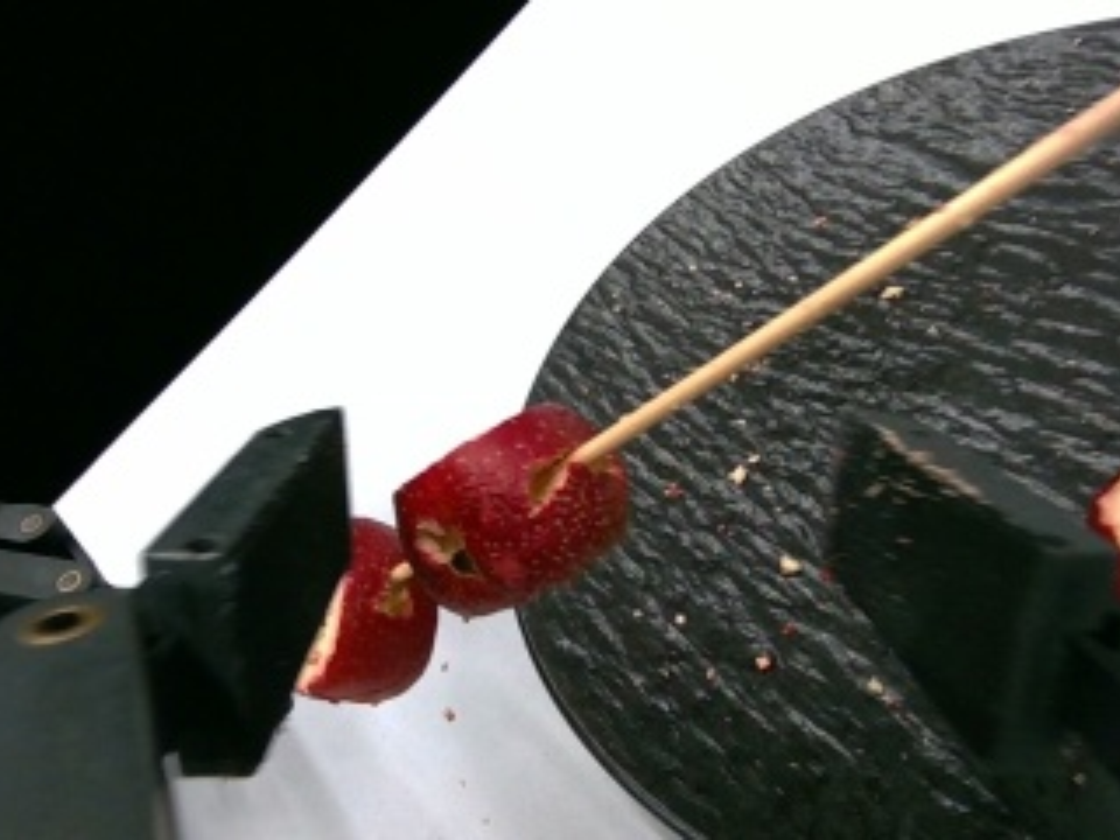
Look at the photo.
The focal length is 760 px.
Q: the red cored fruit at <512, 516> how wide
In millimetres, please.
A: 32
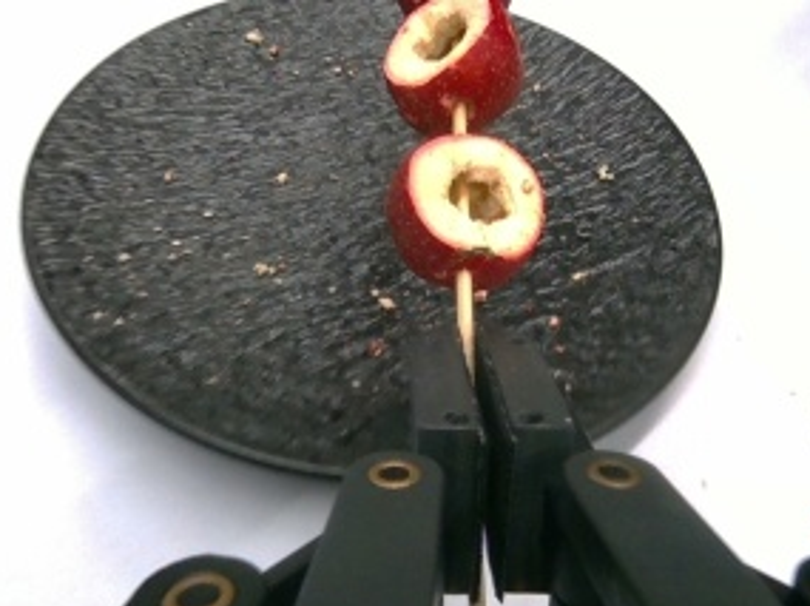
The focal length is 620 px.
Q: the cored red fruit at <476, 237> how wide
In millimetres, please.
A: 25
